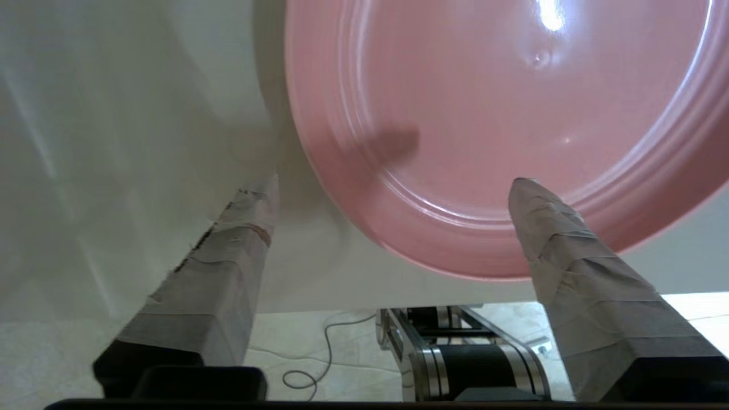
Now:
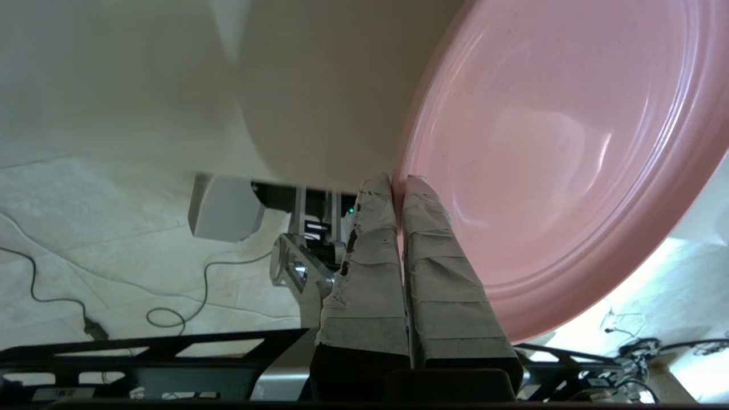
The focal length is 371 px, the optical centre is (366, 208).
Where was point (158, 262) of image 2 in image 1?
[285, 329]
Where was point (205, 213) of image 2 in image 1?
hidden
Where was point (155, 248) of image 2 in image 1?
[281, 317]
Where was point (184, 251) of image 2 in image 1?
[304, 316]
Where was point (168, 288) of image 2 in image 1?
[296, 352]
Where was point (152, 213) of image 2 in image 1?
hidden
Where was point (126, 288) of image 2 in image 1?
[262, 355]
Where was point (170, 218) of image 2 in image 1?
hidden
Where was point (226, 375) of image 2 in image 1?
out of view
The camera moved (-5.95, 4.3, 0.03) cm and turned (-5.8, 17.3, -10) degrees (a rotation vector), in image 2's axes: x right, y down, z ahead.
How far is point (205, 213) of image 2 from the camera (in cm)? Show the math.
Same point in image 1: hidden, so can't triangulate
Depth by eye ≈ 100.6 cm
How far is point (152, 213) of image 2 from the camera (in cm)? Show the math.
Same point in image 1: hidden, so can't triangulate
Depth by eye ≈ 121.5 cm
